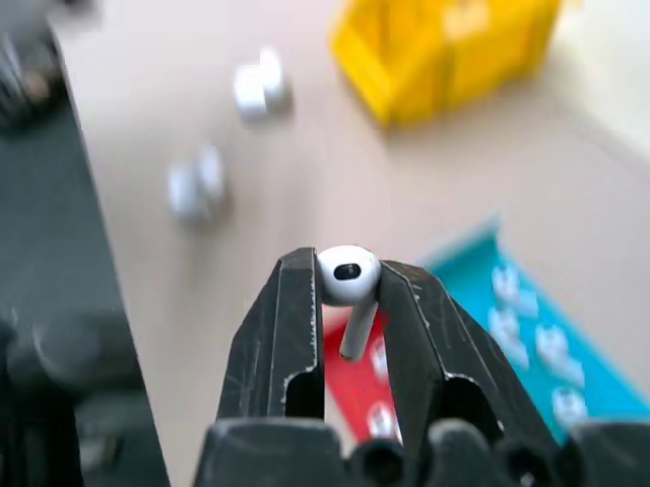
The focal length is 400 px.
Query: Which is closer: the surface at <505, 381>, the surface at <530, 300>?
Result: surface at <505, 381>
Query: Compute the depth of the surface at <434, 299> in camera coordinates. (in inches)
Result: 2.9
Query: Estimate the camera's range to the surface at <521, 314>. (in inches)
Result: 8.7
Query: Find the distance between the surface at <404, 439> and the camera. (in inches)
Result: 2.8
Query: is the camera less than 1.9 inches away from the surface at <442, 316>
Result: Nope.
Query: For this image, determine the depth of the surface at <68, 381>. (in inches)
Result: 15.1
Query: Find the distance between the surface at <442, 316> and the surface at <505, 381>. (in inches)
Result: 0.6
